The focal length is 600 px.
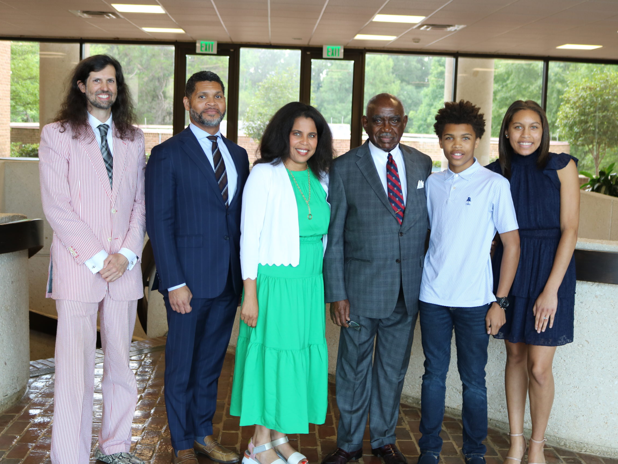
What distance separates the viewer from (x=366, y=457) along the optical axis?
3.17 metres

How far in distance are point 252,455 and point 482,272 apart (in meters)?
1.45

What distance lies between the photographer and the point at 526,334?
288cm

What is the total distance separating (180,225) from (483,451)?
1.89m

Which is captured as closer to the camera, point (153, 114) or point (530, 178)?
point (530, 178)

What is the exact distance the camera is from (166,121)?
12700mm

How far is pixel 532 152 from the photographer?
2896mm

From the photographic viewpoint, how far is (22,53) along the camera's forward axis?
1255 cm

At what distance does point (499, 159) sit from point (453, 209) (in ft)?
1.22

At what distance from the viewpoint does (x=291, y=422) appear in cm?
282

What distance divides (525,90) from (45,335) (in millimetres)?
10520

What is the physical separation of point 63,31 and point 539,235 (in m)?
11.2

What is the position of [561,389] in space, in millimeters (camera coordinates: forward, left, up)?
(3325, -1414, -878)

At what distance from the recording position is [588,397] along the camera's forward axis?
3277mm

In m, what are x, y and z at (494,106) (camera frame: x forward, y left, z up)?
(12.57, -3.92, 2.64)

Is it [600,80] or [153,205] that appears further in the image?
[600,80]

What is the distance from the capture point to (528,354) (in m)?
2.96

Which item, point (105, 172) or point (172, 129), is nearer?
point (105, 172)

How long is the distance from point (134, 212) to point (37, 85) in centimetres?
1107

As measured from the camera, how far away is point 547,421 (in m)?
3.13

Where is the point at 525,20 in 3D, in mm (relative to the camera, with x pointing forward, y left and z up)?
(9048, -3288, 3211)
